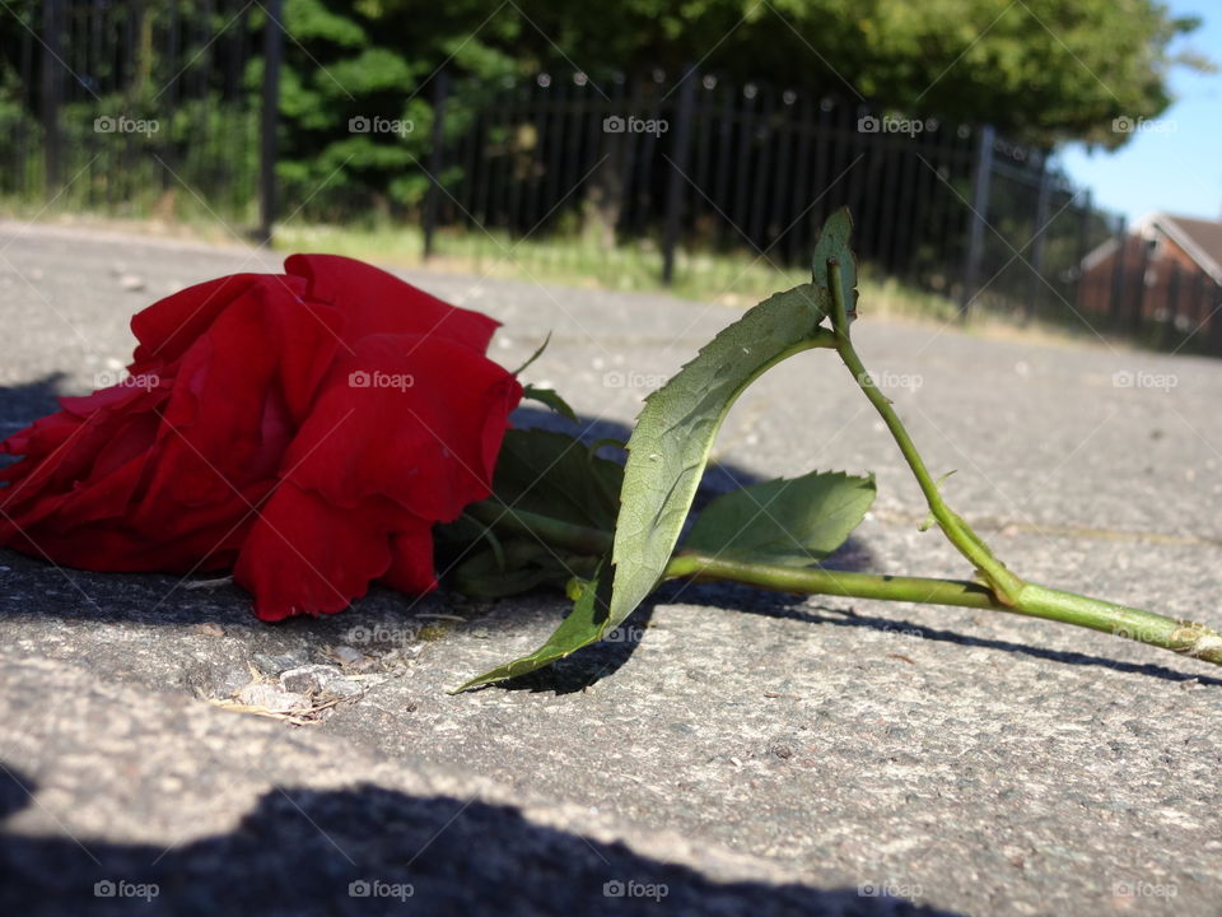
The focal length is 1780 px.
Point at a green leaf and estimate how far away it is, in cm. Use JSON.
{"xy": [676, 464], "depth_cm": 25.0}
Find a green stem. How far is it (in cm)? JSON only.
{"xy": [914, 457], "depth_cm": 25.7}
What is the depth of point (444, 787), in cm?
23.7
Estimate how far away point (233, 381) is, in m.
0.26
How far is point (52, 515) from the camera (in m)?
0.26
